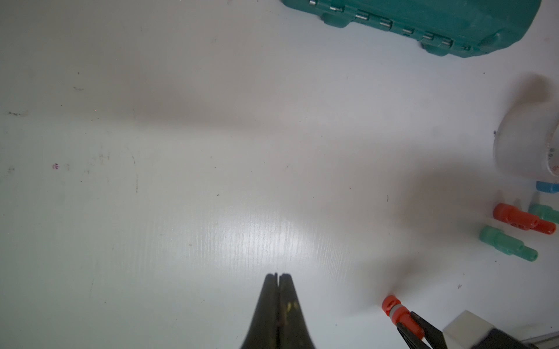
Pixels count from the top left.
Operator: Compute the depth of the case at 453,21 in camera coordinates.
Robot: 16.9 centimetres.
Operator: Camera-to-point 462,106 range?
Robot: 24.5 centimetres.
Operator: From the camera's point of view, which is nearer: point 396,142 or point 98,204?
Robot: Point 98,204.
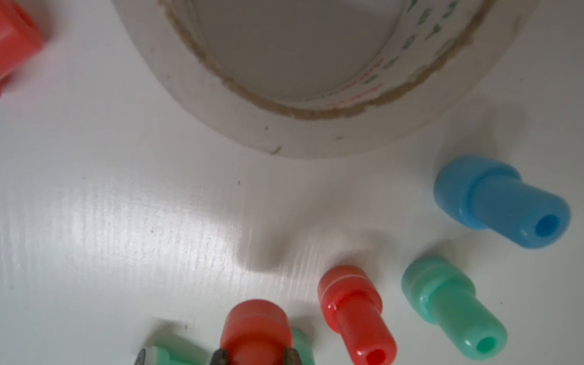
Operator: Compute the depth of point 395,167 in camera coordinates.
Robot: 13.1 centimetres.
Operator: Camera-to-tape roll at 193,87 range?
Robot: 6.9 centimetres.
Operator: From the camera's point of view, which is nearer: the standing red stamp at 356,315 or point 536,160?
Robot: The standing red stamp at 356,315.
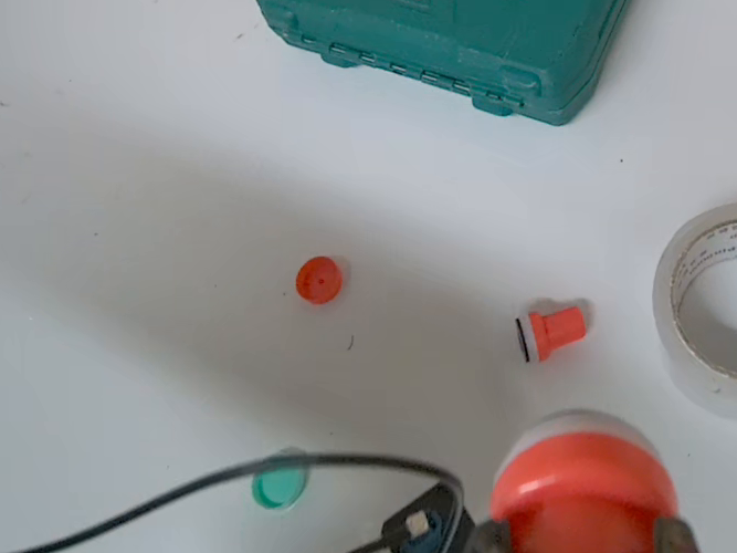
Operator: Compute the depth of point 102,426 in camera coordinates.
Robot: 51.2 centimetres.
Operator: Camera-to-point 113,253 range?
Robot: 55.8 centimetres.
Operator: From the camera's point of view, which is nearer: point 55,51 or point 597,16?
Robot: Point 597,16.
